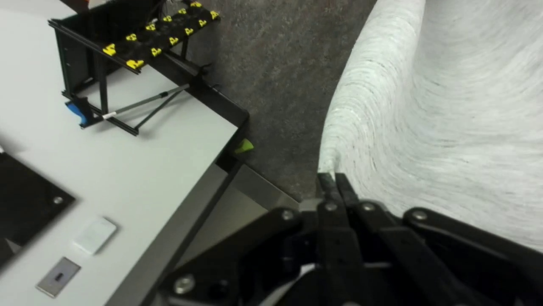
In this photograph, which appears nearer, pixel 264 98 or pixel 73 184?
pixel 73 184

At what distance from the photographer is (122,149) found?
1387 millimetres

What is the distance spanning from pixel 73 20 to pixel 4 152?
1.895 ft

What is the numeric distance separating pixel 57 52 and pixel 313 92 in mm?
1313

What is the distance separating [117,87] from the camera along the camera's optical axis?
1.558m

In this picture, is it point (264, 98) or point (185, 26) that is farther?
point (264, 98)

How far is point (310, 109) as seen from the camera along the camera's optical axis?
5.631 ft

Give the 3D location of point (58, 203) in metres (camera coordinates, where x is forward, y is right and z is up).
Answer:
(1.161, -0.798, -0.185)

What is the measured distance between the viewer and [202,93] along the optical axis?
181.2 cm

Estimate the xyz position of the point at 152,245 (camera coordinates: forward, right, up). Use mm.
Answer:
(1243, -483, -366)

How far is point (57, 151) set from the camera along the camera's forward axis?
4.130 feet

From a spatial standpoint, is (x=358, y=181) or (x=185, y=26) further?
(x=185, y=26)

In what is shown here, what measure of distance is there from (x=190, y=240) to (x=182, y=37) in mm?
1051

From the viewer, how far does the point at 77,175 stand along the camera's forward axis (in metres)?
1.242

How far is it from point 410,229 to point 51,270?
127.4 cm

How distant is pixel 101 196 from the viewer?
4.070 feet

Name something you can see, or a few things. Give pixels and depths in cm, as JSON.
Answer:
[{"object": "white wall", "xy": [122, 179], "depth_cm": 131.4}, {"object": "black stand", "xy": [163, 38], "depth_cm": 131.8}]

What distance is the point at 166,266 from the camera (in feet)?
5.203
